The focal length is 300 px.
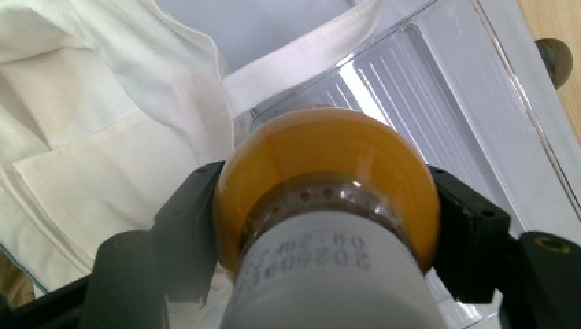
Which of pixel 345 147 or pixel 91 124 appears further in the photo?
pixel 91 124

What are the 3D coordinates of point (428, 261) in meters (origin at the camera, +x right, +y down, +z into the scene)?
(0.037, 0.026, 0.080)

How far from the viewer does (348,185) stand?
0.072 meters

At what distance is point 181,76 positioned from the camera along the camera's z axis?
19.9 centimetres

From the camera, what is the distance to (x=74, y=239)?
247 millimetres

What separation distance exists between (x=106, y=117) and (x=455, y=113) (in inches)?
12.46

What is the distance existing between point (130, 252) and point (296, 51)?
0.142 meters

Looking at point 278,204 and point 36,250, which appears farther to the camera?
point 36,250

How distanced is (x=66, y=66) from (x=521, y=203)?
0.437 m

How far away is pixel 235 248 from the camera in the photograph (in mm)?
79

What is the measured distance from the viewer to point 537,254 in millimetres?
63

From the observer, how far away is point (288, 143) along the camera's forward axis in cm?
7.6

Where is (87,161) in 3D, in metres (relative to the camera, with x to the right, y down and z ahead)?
(-0.191, -0.003, 0.278)

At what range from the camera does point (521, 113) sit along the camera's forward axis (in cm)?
26.0

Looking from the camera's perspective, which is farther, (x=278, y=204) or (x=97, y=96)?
(x=97, y=96)

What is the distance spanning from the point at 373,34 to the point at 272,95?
5.08 inches

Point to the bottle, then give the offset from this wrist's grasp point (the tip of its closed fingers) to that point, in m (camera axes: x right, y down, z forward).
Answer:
(329, 170), offset (0.001, -0.005, -0.039)

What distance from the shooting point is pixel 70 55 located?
26.4cm
